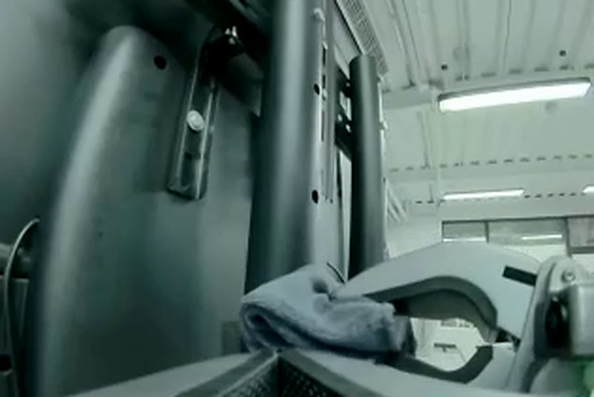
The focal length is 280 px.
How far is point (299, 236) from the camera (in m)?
0.176
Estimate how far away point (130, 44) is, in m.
0.194
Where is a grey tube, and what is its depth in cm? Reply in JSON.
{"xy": [365, 78], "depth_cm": 41.7}
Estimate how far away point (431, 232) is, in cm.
495.2
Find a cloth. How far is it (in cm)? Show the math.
Pixel: (297, 309)
Endpoints: (241, 306), (395, 312)
Size in pixels = sqrt((395 - 241)^2 + (312 - 306)^2) = 154 px
Physical size: about 7.3 cm
Depth = focal length * physical size / size in pixels = 280 * 7.3 / 154 = 13.3 cm
